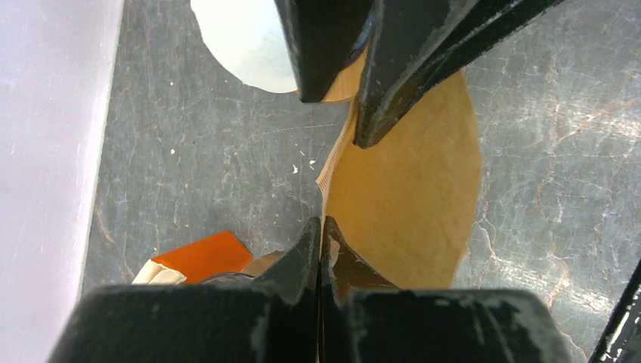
Between point x=15, y=88 and point x=511, y=42, the one that lies farther from the camera is point x=15, y=88.
Taking depth into account, point x=15, y=88 and point x=204, y=195 are 28.7 centimetres apart.
Comparing point x=204, y=195 and point x=274, y=29, the smaller distance from the camera belongs to point x=274, y=29.
The distance of point x=274, y=29 from point x=518, y=172 is about 27.5 centimetres.
Relative to the camera, point x=515, y=69 sits at a depth of 31.4 centimetres.
Of point x=168, y=128 and point x=518, y=172, the camera is closer to point x=518, y=172.
